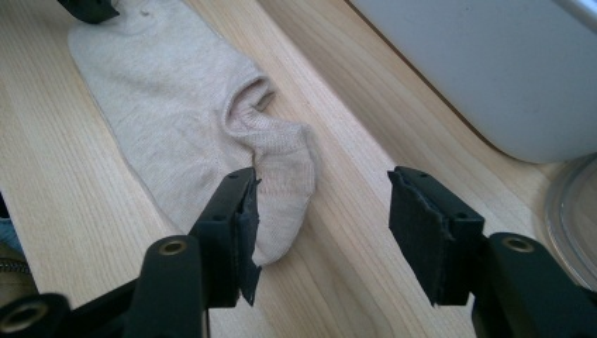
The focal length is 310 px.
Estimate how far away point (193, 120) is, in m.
0.167
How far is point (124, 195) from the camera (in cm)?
15.5
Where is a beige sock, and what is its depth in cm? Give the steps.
Position in the image: (180, 90)
Edge pixels: (137, 173), (261, 73)
Span in pixels = sqrt((261 - 137)^2 + (173 - 73)^2) = 159 px
Real span: about 8.3 cm
Distance from the camera = focal length * real span / span in pixels = 310 * 8.3 / 159 = 16.2 cm
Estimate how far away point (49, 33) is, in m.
0.189
